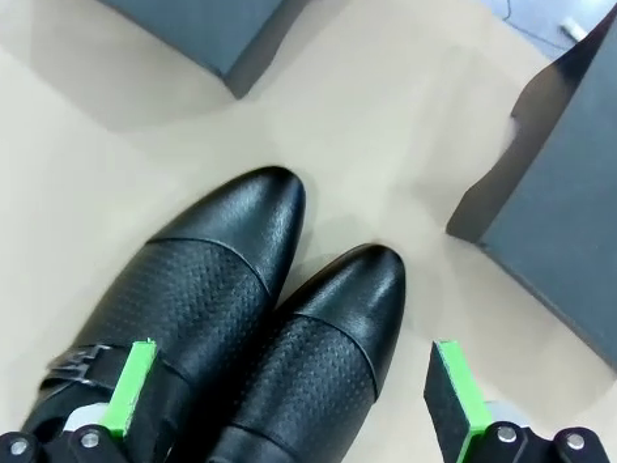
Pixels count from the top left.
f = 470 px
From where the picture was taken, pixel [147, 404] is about 0.11 m away.
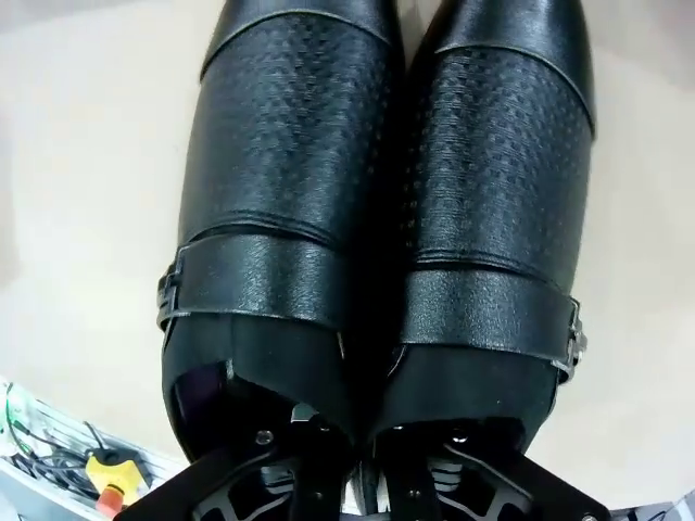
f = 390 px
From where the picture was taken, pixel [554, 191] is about 0.11 m away.
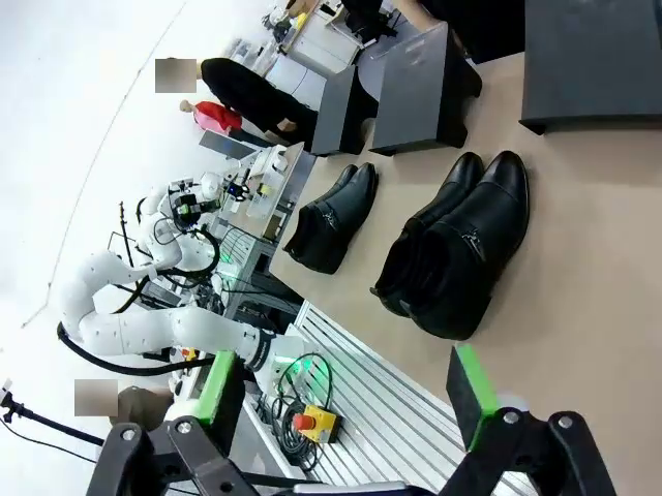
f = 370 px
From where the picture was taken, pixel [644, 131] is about 0.32 m away.
